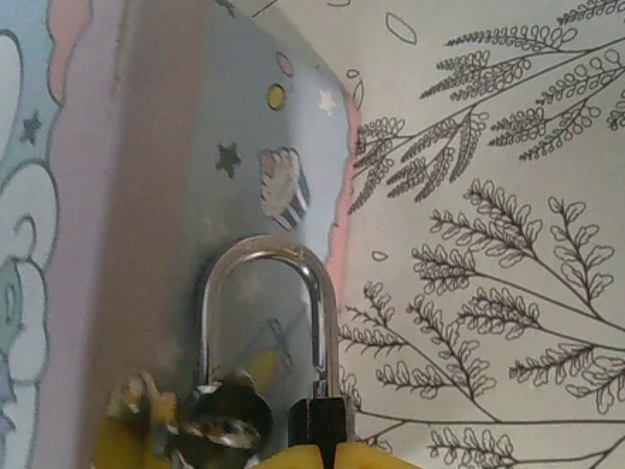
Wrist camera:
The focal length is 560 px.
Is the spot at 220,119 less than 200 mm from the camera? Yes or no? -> yes
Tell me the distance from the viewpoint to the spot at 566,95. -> 120 mm, roughly.
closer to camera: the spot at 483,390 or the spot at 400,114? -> The spot at 483,390 is the nearer one.
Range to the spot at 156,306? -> Roughly 87 mm.
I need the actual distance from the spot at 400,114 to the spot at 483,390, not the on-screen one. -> Looks like 70 mm.
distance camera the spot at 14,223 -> Its depth is about 90 mm.
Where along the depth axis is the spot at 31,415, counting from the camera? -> The depth is 81 mm.
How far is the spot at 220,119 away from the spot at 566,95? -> 75 mm
